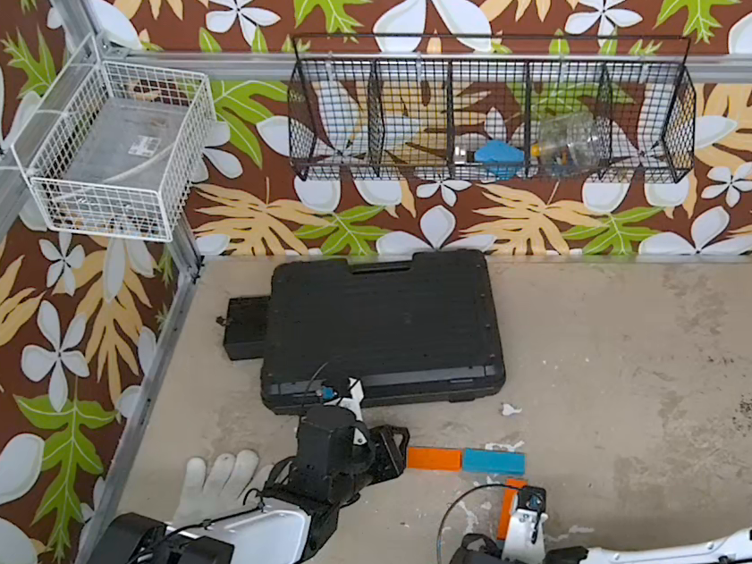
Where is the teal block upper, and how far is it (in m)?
(477, 459), 0.979 m
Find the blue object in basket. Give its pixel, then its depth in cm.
(502, 157), 97.1 cm
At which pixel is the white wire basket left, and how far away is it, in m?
(112, 148), 0.863 m
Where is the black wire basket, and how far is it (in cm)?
(413, 105), 98.2 cm
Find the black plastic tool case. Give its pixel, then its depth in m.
(426, 330), 1.029 m
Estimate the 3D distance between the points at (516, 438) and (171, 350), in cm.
61.7
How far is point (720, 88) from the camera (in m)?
0.998
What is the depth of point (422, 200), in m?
1.174
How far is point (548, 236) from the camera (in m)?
1.243
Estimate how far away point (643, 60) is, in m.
0.946
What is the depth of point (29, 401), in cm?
81.1
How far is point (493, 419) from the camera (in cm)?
101.8
